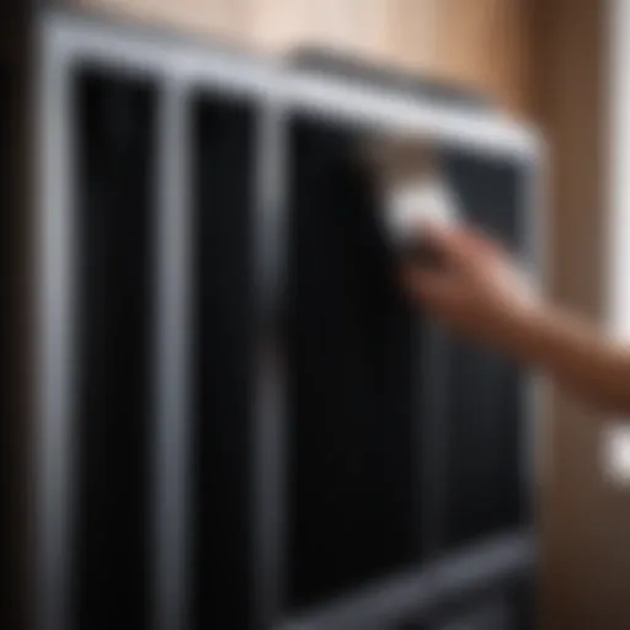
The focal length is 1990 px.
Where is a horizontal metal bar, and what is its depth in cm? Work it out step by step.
Pixel: (283, 84)
Opposite edges: (43, 25), (538, 147)
Size in pixels = √((538 - 43)² + (147 - 25)²) = 510 px
Real size ≈ 57.0 cm
Depth = focal length × real size / size in pixels = 1990 × 57.0 / 510 = 222.4 cm
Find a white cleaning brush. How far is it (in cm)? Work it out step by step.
Pixel: (411, 195)
Opposite edges: (398, 140), (428, 261)
Size in pixels = √((428 - 398)² + (261 - 140)²) = 125 px
Real size ≈ 15.1 cm
Depth = focal length × real size / size in pixels = 1990 × 15.1 / 125 = 240.4 cm
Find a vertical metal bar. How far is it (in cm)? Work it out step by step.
Pixel: (537, 383)
Opposite edges: (533, 516), (540, 154)
Size in pixels = √((540 - 533)² + (516 - 154)²) = 362 px
Real size ≈ 50.6 cm
Depth = focal length × real size / size in pixels = 1990 × 50.6 / 362 = 278.2 cm
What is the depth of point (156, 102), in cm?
206.5
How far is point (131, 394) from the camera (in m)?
2.07
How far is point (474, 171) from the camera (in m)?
2.62
